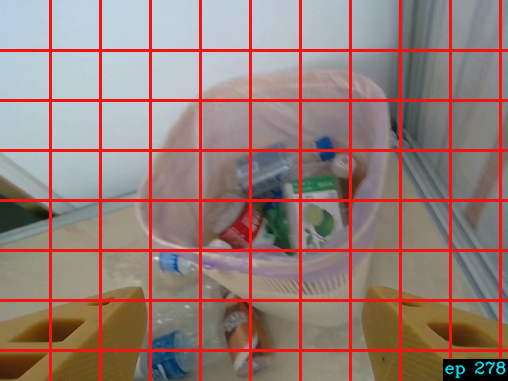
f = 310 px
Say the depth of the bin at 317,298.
The bin at 317,298 appears at a camera distance of 0.330 m.
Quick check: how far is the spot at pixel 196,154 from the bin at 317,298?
Measured point to point, the spot at pixel 196,154 and the bin at 317,298 are 0.230 m apart.
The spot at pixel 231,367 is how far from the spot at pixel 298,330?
Measured in 3D, the distance from the spot at pixel 298,330 to the spot at pixel 231,367 is 0.119 m.
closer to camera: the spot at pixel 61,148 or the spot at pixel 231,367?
For the spot at pixel 61,148 versus the spot at pixel 231,367, closer to the camera is the spot at pixel 231,367.
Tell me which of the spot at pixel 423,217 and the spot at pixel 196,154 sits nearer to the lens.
In the depth comparison of the spot at pixel 423,217 and the spot at pixel 196,154, the closer one is the spot at pixel 196,154.
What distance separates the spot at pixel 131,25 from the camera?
From where the picture was taken, the spot at pixel 131,25 is about 0.546 m away.
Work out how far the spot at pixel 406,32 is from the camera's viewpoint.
Relative to the camera, the spot at pixel 406,32 sits at a depth of 0.530 m.
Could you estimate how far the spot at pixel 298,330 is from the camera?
The camera is separated from the spot at pixel 298,330 by 0.488 m.
